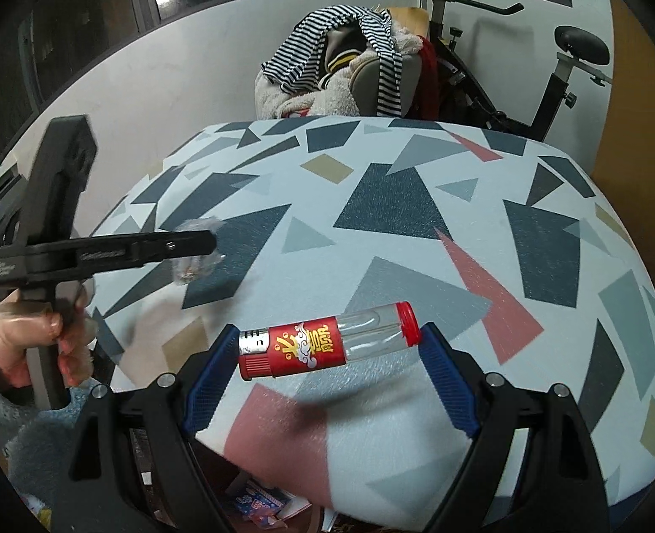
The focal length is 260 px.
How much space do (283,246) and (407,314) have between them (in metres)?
0.167

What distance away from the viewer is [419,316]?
182 mm

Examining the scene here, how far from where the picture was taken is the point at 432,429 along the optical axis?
0.128 m

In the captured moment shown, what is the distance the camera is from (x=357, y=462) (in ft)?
0.408

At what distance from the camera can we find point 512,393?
6.1cm

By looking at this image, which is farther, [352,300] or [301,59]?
[301,59]

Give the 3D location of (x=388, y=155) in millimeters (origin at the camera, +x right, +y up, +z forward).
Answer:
(90, 162, 350)

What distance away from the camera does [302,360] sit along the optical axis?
0.350ft

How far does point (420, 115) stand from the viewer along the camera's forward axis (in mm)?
783

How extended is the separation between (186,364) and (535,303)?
240 mm

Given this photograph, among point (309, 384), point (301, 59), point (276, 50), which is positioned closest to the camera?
point (309, 384)

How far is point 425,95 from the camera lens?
0.715 metres

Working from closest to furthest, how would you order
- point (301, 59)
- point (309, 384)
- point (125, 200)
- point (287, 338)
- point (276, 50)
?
1. point (287, 338)
2. point (309, 384)
3. point (125, 200)
4. point (301, 59)
5. point (276, 50)

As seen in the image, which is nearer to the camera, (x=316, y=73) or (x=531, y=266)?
(x=531, y=266)

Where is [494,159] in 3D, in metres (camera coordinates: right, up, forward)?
(0.256, 0.163, 0.314)

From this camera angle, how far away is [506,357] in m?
0.145

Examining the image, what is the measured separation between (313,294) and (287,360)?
0.108 meters

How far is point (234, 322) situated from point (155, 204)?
0.335m

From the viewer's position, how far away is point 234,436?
0.145 metres

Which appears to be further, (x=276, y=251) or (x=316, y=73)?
(x=316, y=73)

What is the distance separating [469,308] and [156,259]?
0.232 metres

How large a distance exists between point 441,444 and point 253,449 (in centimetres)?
12.2

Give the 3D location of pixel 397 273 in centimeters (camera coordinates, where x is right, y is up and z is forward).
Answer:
(5.9, -0.6, 21.2)
